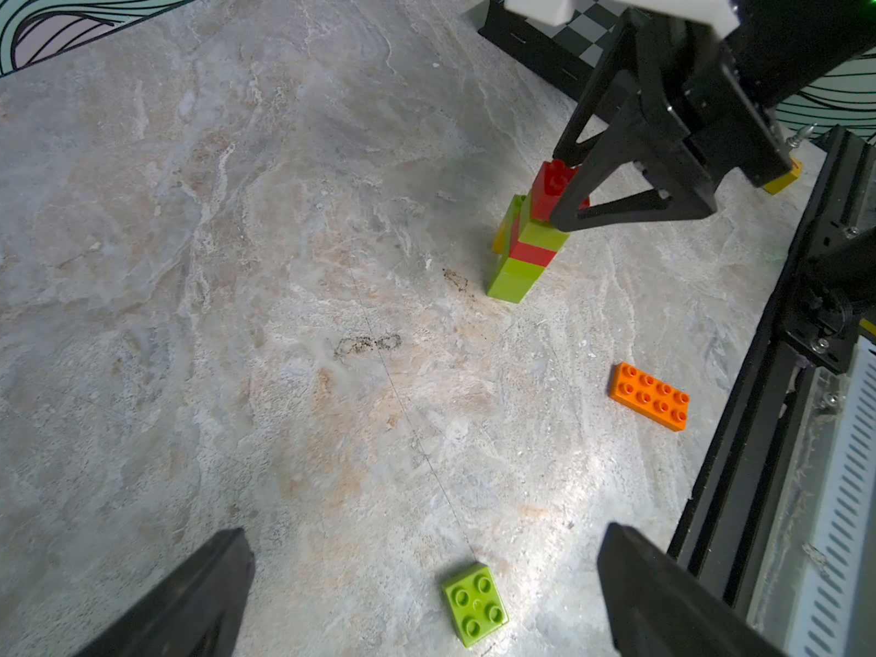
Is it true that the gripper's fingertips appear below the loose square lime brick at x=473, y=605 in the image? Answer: No.
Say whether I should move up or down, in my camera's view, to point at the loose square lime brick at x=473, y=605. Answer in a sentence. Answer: To aim directly at the loose square lime brick at x=473, y=605, the end effector must shift, in its own camera frame, down.
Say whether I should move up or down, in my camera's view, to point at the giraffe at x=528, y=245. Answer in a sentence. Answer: To aim directly at the giraffe at x=528, y=245, the end effector must shift, in its own camera frame, up.
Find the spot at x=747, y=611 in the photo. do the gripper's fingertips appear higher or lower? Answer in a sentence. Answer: In the photo, the gripper's fingertips appear higher than the spot at x=747, y=611.
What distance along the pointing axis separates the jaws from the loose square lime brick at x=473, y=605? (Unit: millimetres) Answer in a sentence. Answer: The along-axis distance from the fingertips to the loose square lime brick at x=473, y=605 works out to 79 mm.
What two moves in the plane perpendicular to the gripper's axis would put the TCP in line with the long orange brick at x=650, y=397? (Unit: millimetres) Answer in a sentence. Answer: Aligning the claw with the long orange brick at x=650, y=397 in gripper coordinates takes 195 mm right and 100 mm down.
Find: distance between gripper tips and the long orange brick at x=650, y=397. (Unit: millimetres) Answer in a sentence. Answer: The gap from the gripper tips to the long orange brick at x=650, y=397 is around 295 mm.
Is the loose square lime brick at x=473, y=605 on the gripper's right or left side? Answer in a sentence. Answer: Measured against the claw, the loose square lime brick at x=473, y=605 lies right.
